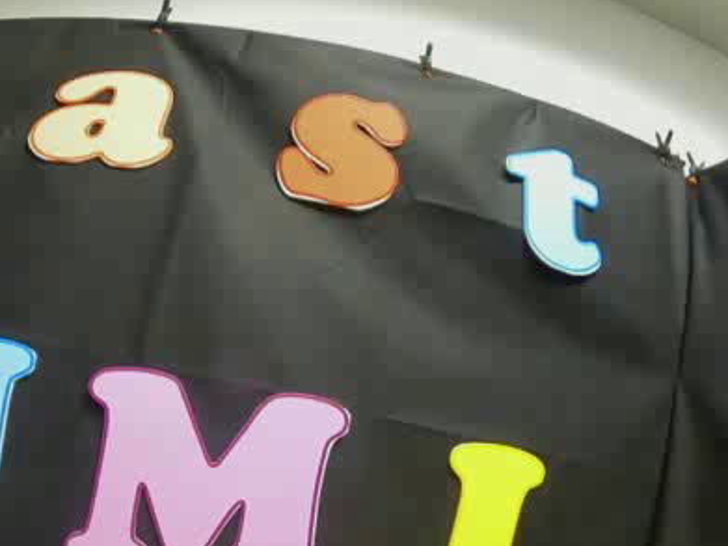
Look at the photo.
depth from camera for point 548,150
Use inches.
41.0 in
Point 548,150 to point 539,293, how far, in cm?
32.7 cm
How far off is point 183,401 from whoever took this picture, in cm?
70.5 cm
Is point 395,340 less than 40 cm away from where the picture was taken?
no
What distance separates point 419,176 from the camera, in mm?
942 mm
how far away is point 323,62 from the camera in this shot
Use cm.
101.1 cm
